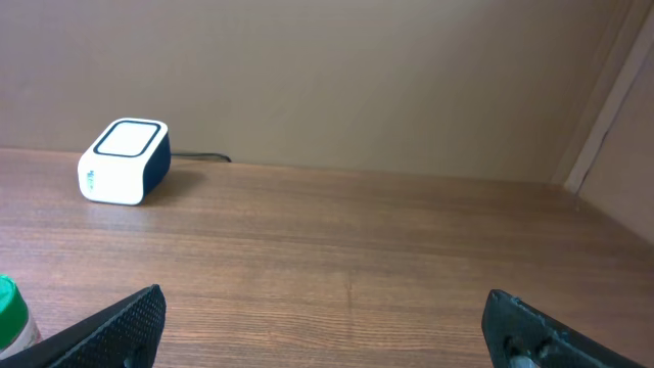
the small white box located at 124,165 forward distance from tips along the approach axis (cm): 33.8
end effector lateral offset to the small white box located at 124,165 (cm; positive means right): -27.1
